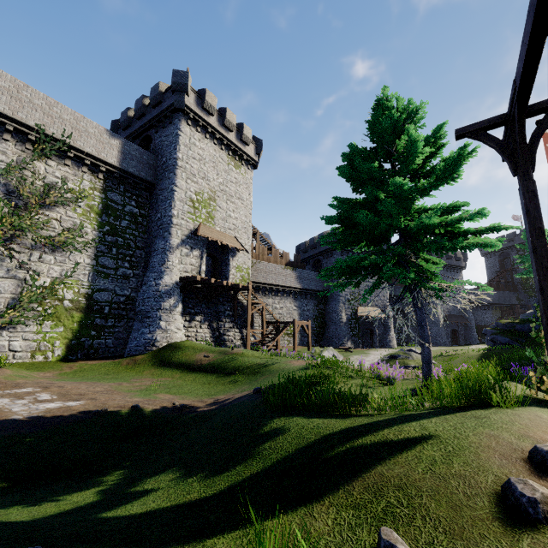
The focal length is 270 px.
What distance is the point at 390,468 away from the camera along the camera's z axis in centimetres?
298

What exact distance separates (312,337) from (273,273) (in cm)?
1072

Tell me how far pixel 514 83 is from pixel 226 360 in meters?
15.0

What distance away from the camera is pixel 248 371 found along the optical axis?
43.8 ft

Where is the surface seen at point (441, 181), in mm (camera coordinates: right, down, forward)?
(5160, -2837, 8445)

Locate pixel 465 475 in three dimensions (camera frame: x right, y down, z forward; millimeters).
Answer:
(1887, 1988, 2701)

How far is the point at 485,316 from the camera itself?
178 feet

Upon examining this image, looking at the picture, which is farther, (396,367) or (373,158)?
(396,367)

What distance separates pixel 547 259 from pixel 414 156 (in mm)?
4427

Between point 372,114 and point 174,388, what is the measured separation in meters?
14.0

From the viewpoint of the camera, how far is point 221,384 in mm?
12422

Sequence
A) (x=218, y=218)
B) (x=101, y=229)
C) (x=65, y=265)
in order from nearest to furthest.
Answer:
1. (x=65, y=265)
2. (x=101, y=229)
3. (x=218, y=218)

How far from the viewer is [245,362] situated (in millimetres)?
14500

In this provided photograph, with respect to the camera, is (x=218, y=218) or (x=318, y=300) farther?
(x=318, y=300)

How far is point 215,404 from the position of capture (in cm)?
872

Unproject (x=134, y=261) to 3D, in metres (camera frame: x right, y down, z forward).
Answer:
(-10.85, -0.97, 21.38)

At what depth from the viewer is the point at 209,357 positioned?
16156mm

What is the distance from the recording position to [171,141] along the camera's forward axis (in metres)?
22.7

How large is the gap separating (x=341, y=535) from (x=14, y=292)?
20.1 metres

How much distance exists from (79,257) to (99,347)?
6.23 metres

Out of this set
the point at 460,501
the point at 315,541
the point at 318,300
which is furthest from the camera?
the point at 318,300

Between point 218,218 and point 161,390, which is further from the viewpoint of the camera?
point 218,218

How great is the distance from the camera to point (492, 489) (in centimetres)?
249
